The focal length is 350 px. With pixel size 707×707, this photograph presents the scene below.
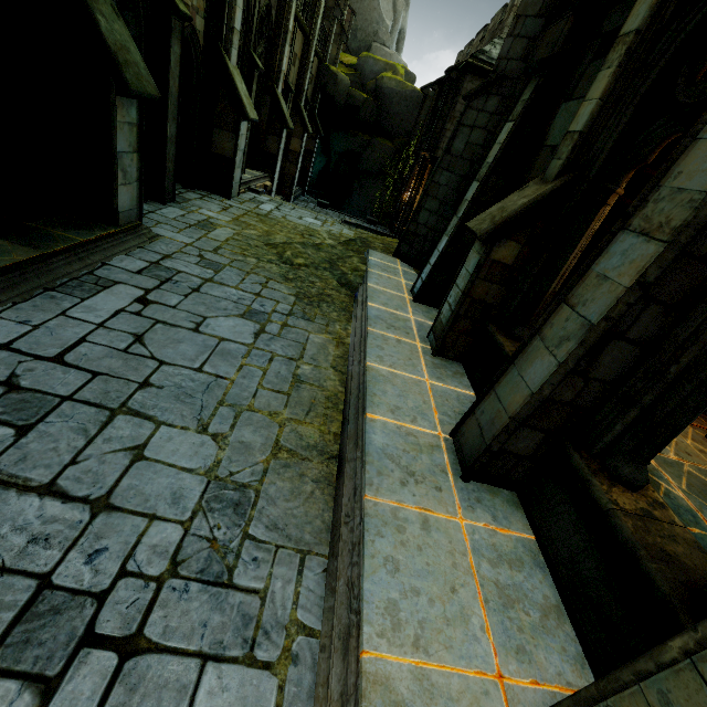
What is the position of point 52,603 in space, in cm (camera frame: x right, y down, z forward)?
(-181, 151, 213)

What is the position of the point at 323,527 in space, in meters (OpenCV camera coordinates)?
(-0.26, 1.52, 3.08)

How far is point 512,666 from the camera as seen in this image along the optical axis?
236 centimetres

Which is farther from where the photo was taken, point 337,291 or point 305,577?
point 337,291

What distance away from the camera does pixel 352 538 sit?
2.92 meters

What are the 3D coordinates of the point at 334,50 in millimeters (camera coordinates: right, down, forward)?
(-1540, -24153, 28156)

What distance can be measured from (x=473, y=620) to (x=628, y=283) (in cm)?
274

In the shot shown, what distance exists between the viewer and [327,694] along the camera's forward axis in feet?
6.99

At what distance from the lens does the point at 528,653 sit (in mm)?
2459

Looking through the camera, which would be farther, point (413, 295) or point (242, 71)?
point (242, 71)

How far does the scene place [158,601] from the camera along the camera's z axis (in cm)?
231

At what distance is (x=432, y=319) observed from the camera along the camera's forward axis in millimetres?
7328

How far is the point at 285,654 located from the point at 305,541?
0.75m

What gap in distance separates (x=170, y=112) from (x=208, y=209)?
234 cm

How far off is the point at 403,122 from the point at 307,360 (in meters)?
31.9

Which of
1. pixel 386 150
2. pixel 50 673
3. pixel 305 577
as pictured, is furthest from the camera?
pixel 386 150

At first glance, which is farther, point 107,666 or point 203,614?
point 203,614

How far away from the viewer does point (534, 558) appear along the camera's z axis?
314 cm

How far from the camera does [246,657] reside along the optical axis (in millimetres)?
2209

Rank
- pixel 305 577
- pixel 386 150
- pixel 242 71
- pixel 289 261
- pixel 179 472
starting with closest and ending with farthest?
1. pixel 305 577
2. pixel 179 472
3. pixel 289 261
4. pixel 242 71
5. pixel 386 150

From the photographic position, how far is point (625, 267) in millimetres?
2770

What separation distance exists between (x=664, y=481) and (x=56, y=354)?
21.9ft

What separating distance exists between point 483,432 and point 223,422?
2.71 m
